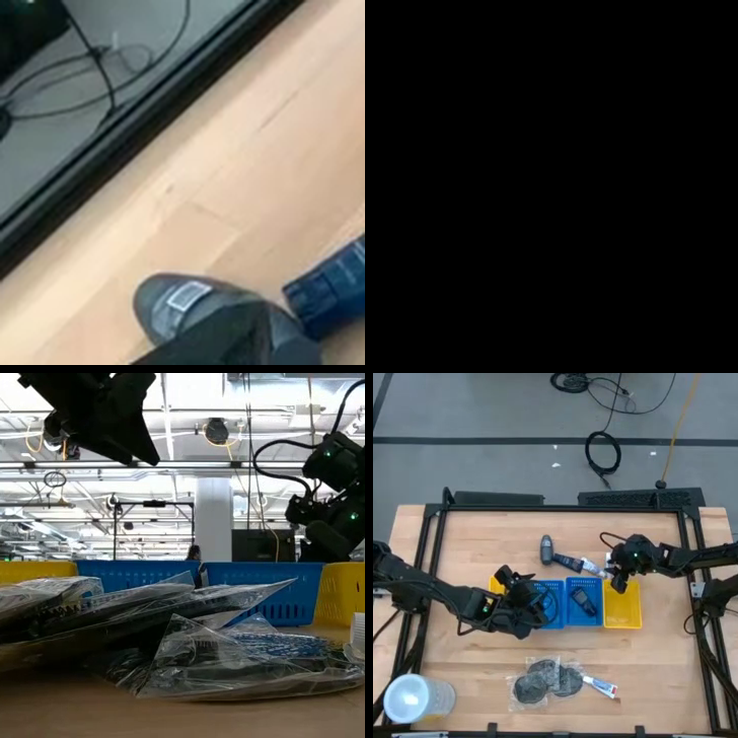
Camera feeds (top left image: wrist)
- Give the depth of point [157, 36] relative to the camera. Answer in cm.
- It's about 240.6 centimeters away.
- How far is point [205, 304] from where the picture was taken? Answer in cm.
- Approximately 33.3 centimeters.
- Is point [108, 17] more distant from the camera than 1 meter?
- Yes
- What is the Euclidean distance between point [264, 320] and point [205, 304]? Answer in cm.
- Estimated: 23.7 centimeters.
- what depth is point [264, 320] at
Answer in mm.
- Maybe 98 millimeters.
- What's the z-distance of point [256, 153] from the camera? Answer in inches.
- Estimated at 17.4 inches.
